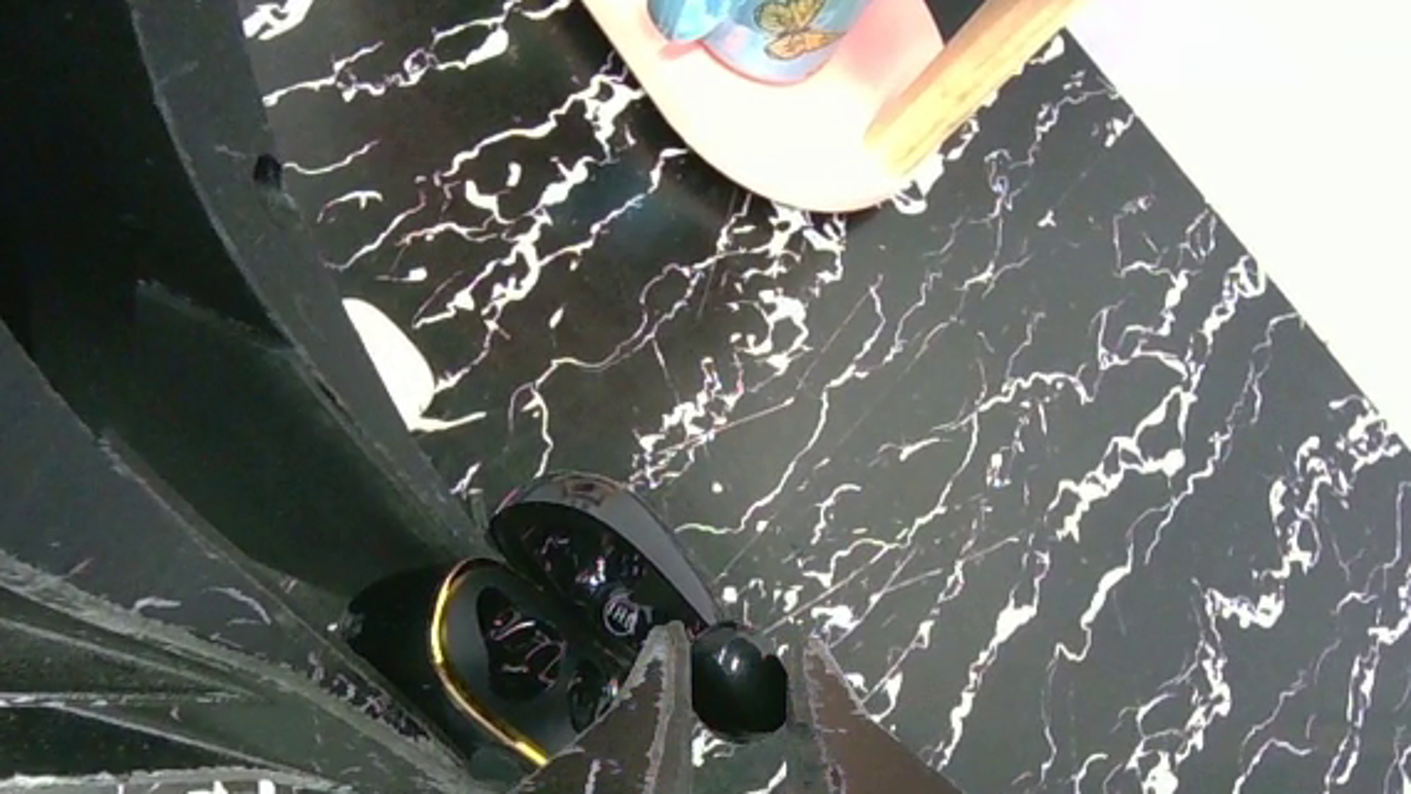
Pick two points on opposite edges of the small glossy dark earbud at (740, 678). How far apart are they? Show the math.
Physical size ≈ 1.6 cm
Edges: (740, 631), (740, 738)
Apparent size = 738 - 631 = 107 px
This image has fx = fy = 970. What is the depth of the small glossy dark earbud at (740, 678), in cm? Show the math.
Distance = focal length * physical size / apparent size = 970 * 1.6 / 107 = 14.5 cm
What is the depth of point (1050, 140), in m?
0.585
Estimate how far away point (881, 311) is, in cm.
50.1
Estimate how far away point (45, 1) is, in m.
0.093
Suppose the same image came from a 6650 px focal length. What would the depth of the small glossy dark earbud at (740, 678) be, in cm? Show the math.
Distance = focal length * physical size / apparent size = 6650 * 1.6 / 107 = 99.4 cm
